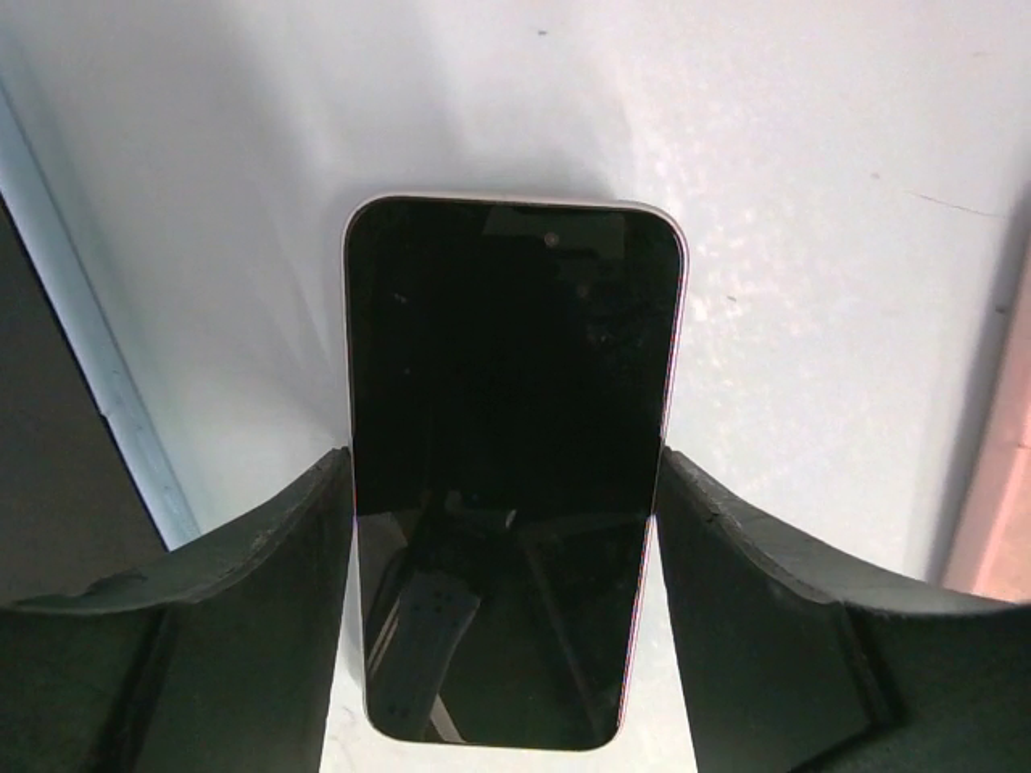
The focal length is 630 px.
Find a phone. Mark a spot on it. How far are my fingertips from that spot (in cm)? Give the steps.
Where the fingertips would meet: pixel (507, 455), depth: about 14.9 cm
Phone: pixel (513, 322), depth: about 12.7 cm
Ahead = object depth - fingertip depth = 12.7 - 14.9 = -2.2 cm
Right of the fingertips: about 0.1 cm
Down from the fingertips: about -3.0 cm
Straight-line distance = sqrt(ahead^2 + right^2 + down^2) = sqrt((-2.2)^2 + 0.1^2 + (-3.0)^2) = 3.7 cm
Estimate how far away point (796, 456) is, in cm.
16.8
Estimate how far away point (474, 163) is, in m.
0.135
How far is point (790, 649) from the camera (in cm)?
7.2
